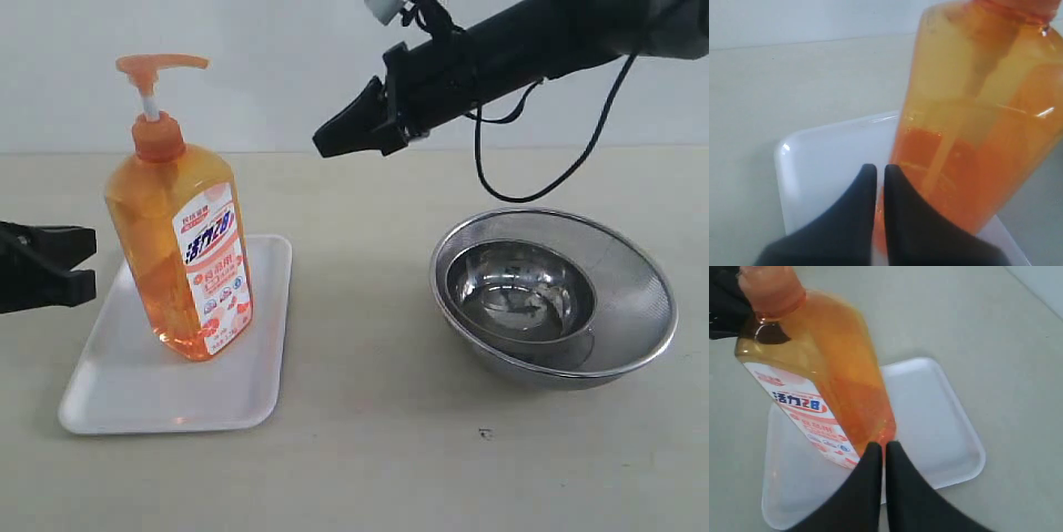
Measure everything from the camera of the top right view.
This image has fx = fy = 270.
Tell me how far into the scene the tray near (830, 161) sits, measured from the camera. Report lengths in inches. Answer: about 12.2 inches
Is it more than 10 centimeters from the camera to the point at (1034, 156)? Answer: yes
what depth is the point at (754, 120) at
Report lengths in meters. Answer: about 0.343 meters
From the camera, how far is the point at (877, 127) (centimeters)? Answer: about 35.3 centimeters
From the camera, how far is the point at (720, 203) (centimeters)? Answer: about 26.4 centimeters
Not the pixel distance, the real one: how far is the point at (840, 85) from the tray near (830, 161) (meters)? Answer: about 0.142 meters
